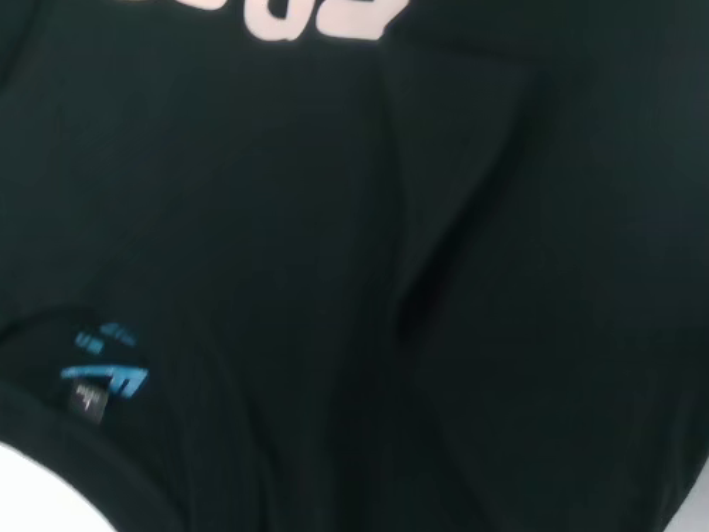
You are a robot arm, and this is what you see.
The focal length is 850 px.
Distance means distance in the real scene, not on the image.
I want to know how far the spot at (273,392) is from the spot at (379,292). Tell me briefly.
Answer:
Estimated: 51 mm.
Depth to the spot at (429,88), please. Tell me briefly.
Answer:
The camera is 283 mm from the spot at (429,88).
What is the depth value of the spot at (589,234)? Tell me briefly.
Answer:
About 250 mm.
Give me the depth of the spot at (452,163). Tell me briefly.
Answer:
274 mm.
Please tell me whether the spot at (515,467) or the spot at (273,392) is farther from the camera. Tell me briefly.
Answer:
The spot at (273,392) is farther.
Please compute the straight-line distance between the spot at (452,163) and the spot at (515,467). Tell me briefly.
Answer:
96 mm or so.
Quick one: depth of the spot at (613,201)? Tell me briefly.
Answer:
The camera is 248 mm from the spot at (613,201).
